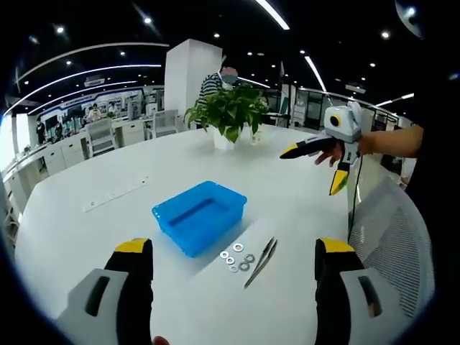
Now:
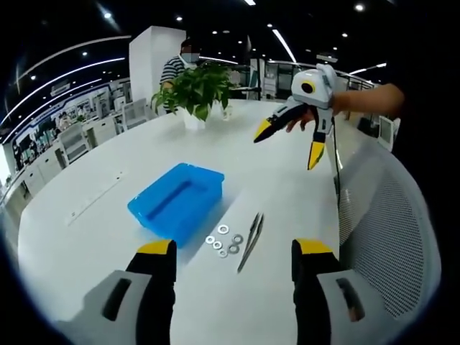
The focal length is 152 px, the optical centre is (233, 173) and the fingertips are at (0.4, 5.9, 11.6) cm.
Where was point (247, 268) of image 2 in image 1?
[255, 285]
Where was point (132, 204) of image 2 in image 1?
[157, 209]
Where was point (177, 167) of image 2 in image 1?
[203, 183]
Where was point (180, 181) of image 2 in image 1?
[204, 197]
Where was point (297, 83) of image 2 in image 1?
[326, 117]
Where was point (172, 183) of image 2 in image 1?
[197, 198]
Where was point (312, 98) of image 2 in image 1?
[338, 131]
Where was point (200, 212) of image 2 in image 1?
[219, 229]
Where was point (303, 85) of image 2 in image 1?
[331, 119]
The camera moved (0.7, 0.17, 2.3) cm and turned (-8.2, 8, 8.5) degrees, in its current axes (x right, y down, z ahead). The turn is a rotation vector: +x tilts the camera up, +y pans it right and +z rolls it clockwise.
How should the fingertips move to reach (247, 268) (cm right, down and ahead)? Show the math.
Match in image 1: (255, 285)
Lens distortion: too large to triangulate
Depth by eye ~ 19.0 cm
Right of the camera ~ 2.1 cm
Down from the camera ~ 14.0 cm
From the fingertips = (right, down, depth) - fingertips = (2.1, 14.0, 19.0) - (0.4, 5.9, 11.6) = (1.7, 8.1, 7.4) cm
Would closing now pinch that exact spot? no
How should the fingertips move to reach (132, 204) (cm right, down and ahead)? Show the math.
Match in image 1: (157, 209)
Lens distortion: too large to triangulate
Depth by eye ~ 23.3 cm
Right of the camera ~ -18.7 cm
Down from the camera ~ 5.8 cm
From the fingertips = (right, down, depth) - fingertips = (-18.7, 5.8, 23.3) - (0.4, 5.9, 11.6) = (-19.1, -0.1, 11.7) cm
Would closing now pinch that exact spot? no
